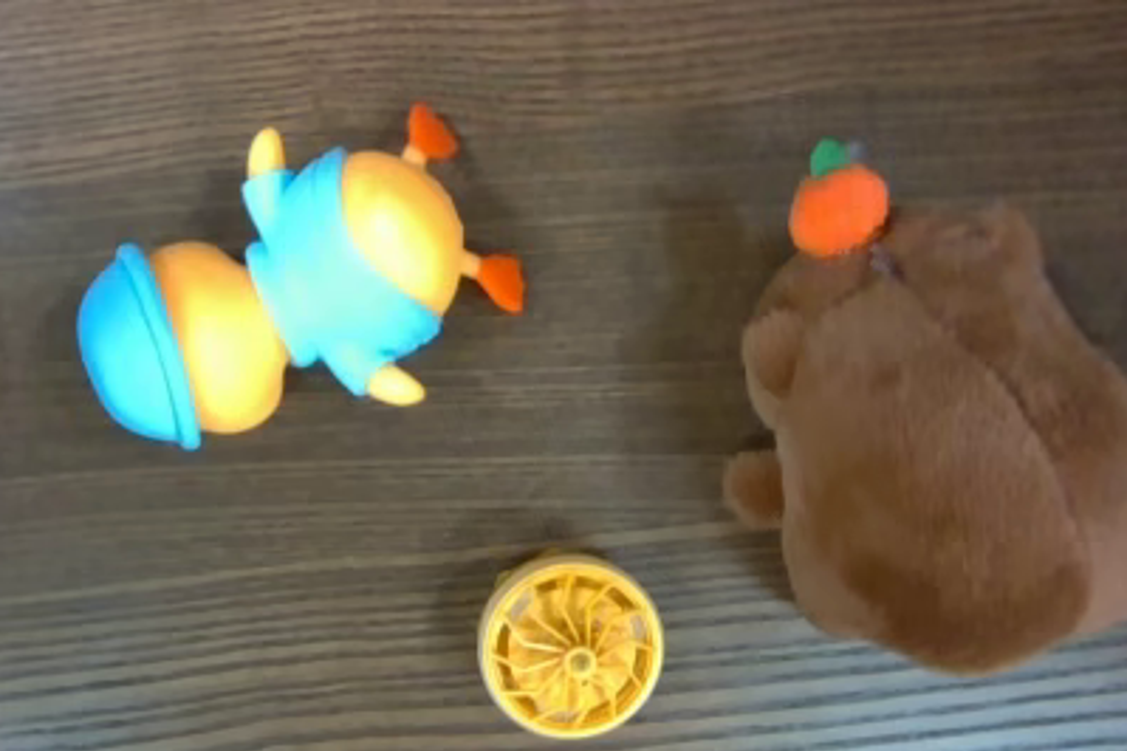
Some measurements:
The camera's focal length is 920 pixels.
Question: To narrow the gap between the blue-and-orange duck toy and the yellow disc by nudging only the yellow disc, which side of the yellow disc do you touch, right or left, in the camera's view?
Answer: right

Question: To touch the yellow disc and then the brown plush, should the gripper travel to the right or left?
Answer: right

Question: Tapping the brown plush on its left side as the camera sees it: will that move the brown plush away from the blue-and-orange duck toy?
Answer: yes

